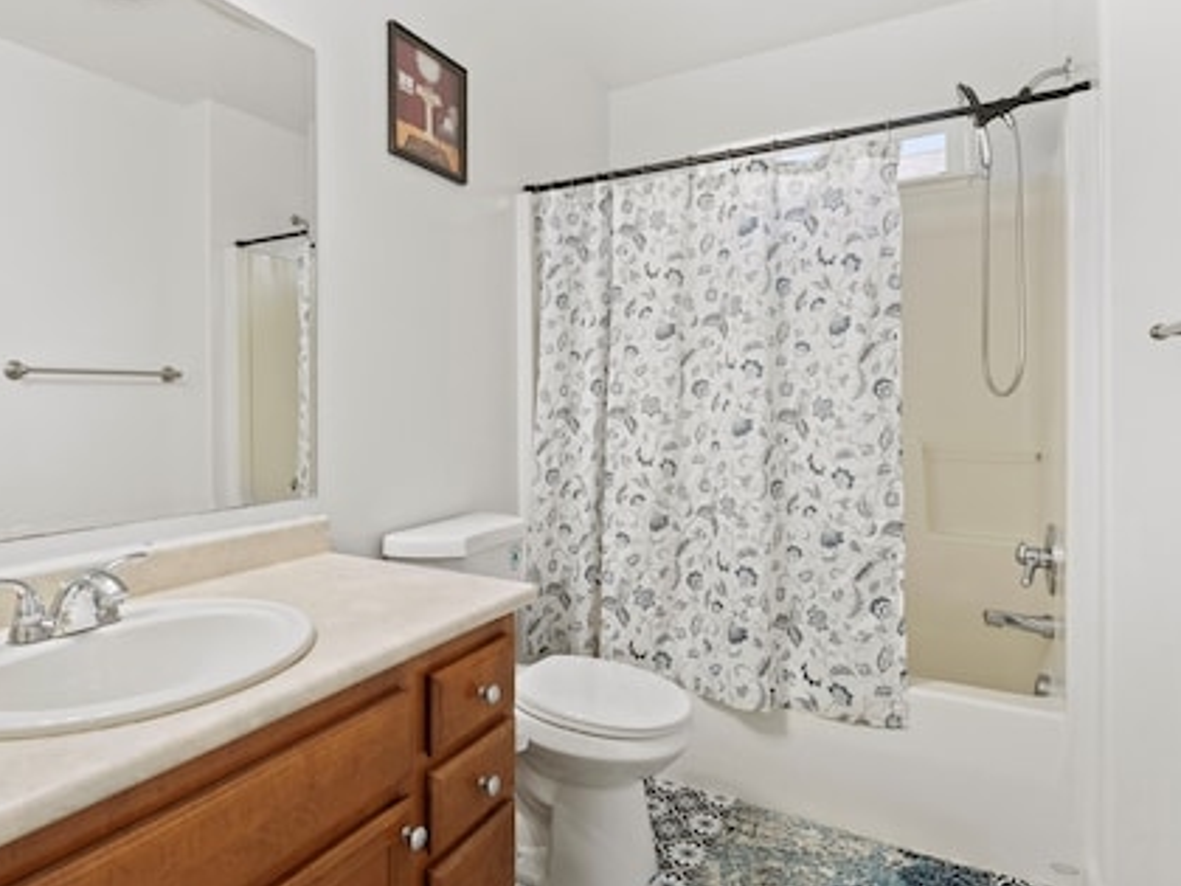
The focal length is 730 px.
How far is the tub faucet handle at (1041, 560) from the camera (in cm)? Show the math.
Edges: (1052, 525), (1052, 596)
Real size ≈ 18.8 cm
Apparent size = 596 − 525 = 71 px
Distance = focal length × real size ÷ apparent size = 730 × 18.8 ÷ 71 = 193.3 cm
